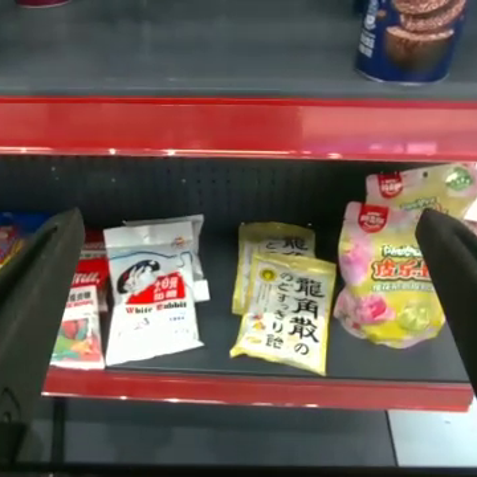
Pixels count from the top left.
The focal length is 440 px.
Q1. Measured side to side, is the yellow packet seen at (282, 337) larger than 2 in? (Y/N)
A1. Y

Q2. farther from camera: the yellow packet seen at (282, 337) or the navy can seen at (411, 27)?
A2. The yellow packet

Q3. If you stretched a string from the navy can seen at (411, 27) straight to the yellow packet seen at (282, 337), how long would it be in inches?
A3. Around 17.2 in

